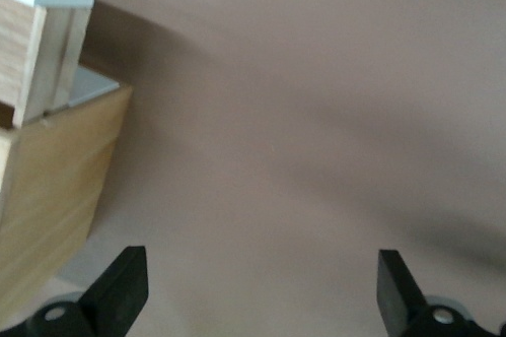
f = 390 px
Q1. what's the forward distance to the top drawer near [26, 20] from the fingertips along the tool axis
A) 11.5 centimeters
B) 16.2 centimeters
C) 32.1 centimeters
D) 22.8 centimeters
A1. B)

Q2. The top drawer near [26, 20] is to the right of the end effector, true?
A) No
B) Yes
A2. A)

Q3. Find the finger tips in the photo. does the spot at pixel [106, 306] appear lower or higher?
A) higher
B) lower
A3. B)

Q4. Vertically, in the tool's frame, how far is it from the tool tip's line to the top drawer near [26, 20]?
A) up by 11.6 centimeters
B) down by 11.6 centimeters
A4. A)

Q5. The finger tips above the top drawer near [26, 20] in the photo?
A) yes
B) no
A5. B)

